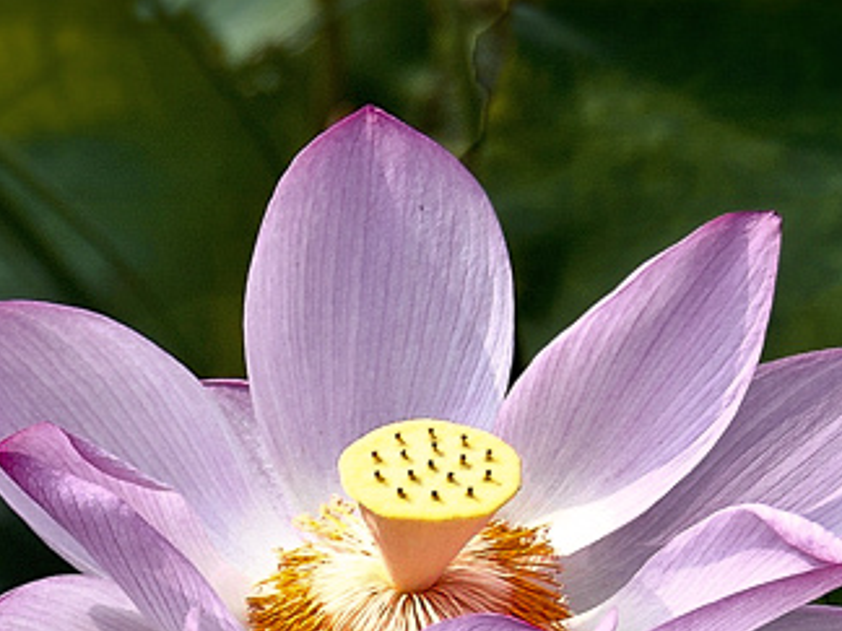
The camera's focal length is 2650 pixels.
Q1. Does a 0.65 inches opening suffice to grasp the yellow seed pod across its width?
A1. no

